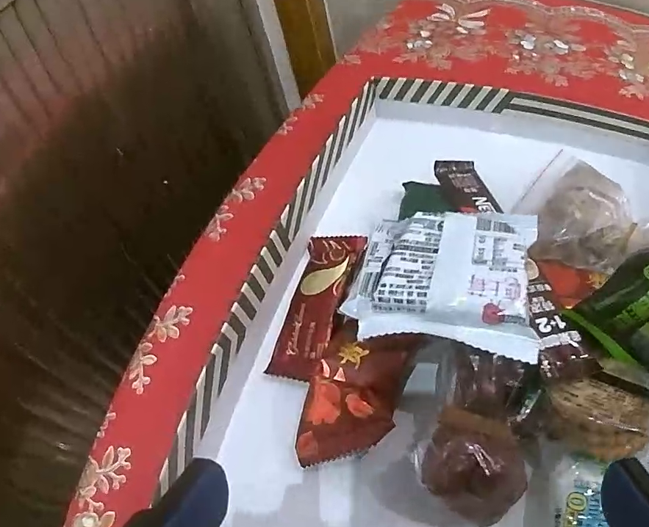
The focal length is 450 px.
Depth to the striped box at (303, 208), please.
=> The striped box at (303, 208) sits about 25.2 cm away.
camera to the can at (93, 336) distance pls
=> No can in view, so I can't say.
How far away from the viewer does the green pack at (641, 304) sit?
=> That's 14.0 cm.
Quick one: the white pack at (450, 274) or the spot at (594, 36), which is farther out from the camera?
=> The spot at (594, 36) is the farther one.
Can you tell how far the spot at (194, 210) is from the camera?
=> Close to 57.2 cm.
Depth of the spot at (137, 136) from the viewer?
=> Looks like 46.1 cm.
